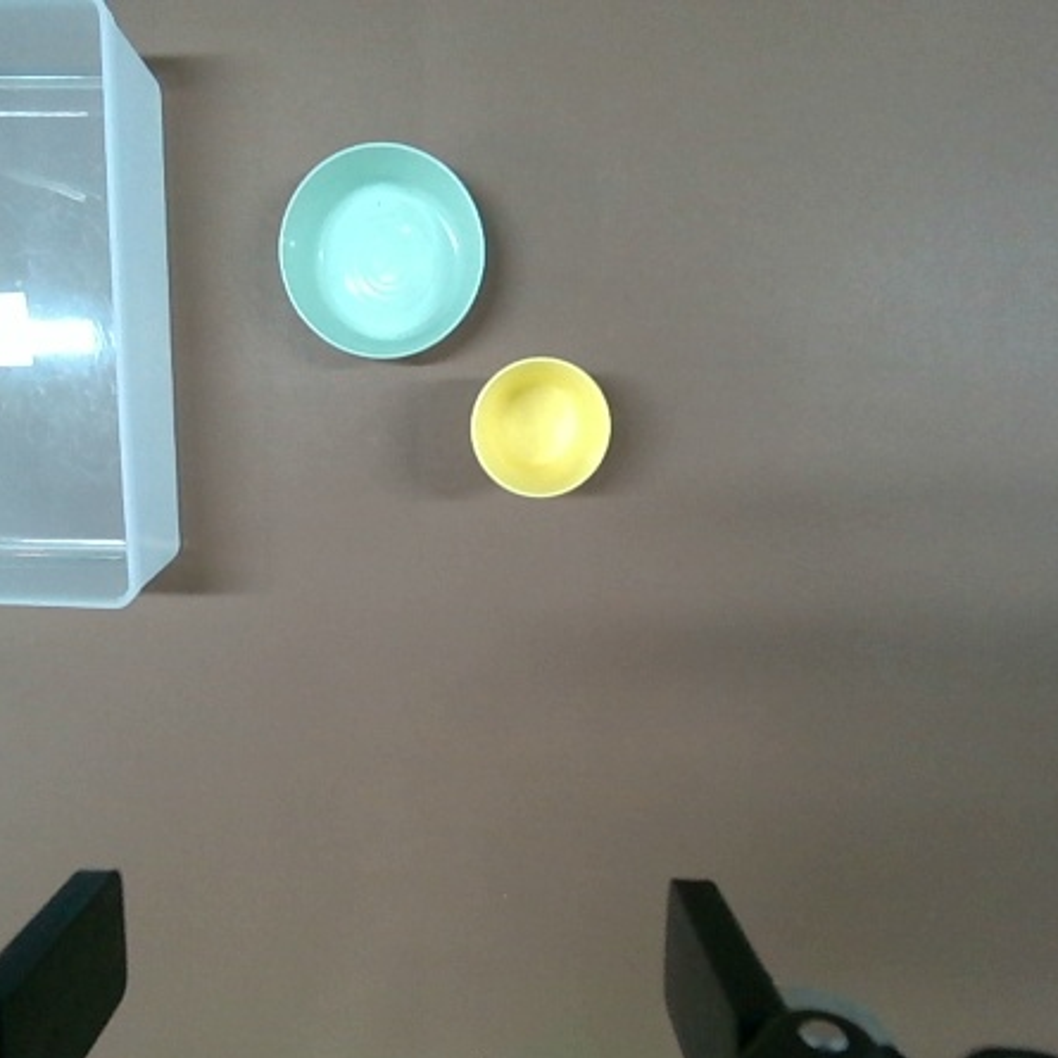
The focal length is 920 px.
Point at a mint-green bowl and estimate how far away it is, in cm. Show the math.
Position in the image: (383, 243)
Edge pixels: (381, 143), (381, 357)
Size in pixels = 357 - 143 = 214 px
Actual size ≈ 12.5 cm
Distance from the camera = focal length × actual size / size in pixels = 920 × 12.5 / 214 = 53.7 cm
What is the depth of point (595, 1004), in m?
0.666
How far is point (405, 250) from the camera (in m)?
0.572
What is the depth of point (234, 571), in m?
0.616
